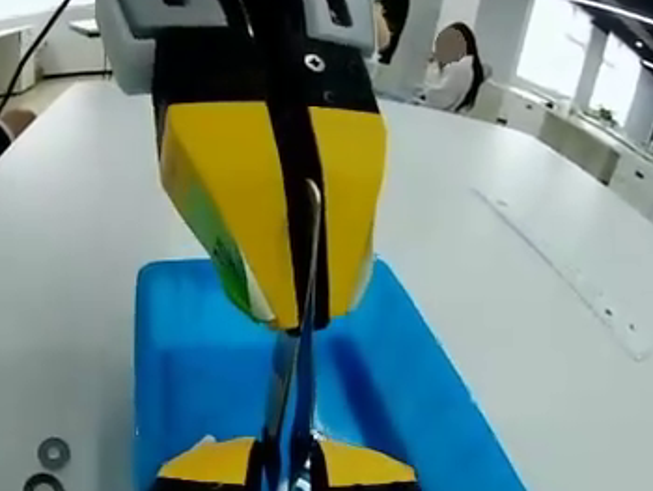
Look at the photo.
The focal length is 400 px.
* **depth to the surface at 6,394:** 5.2 inches.
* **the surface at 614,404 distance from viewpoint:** 8.5 inches.
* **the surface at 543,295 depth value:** 12.3 inches.
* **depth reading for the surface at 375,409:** 7.1 inches.
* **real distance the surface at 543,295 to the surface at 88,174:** 17.0 inches.
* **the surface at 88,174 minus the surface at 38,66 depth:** -112.1 inches.
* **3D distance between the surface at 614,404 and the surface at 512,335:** 4.1 inches.
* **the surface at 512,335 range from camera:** 10.2 inches.
